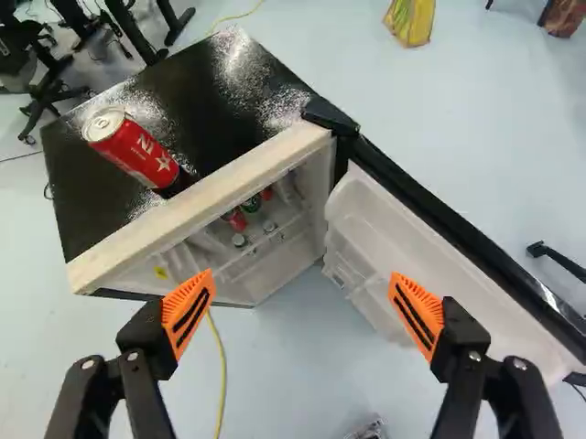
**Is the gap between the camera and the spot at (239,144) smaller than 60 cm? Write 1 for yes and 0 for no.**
1

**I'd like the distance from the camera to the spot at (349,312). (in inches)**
38.7 in

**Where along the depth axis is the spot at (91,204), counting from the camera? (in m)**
0.337 m

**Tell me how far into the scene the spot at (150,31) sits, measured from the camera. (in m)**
2.017 m

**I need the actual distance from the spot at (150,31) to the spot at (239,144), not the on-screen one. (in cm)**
275.6 cm

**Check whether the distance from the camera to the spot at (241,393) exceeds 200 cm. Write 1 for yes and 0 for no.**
0

